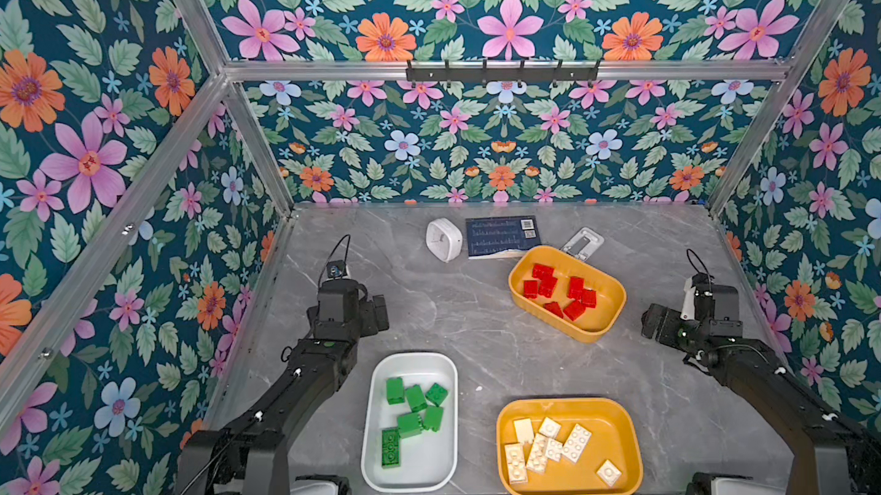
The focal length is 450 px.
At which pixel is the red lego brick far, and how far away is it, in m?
(544, 274), 1.052 m
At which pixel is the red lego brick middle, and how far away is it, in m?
(575, 285), 1.035 m
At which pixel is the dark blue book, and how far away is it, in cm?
(486, 237), 113.9 cm
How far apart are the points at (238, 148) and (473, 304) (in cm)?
65.4
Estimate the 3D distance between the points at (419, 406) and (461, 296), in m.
0.27
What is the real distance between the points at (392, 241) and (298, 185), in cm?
31.2
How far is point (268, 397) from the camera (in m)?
0.53
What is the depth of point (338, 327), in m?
0.69
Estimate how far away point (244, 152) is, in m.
1.07
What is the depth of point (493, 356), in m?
0.95
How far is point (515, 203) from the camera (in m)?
1.26
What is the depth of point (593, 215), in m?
1.21
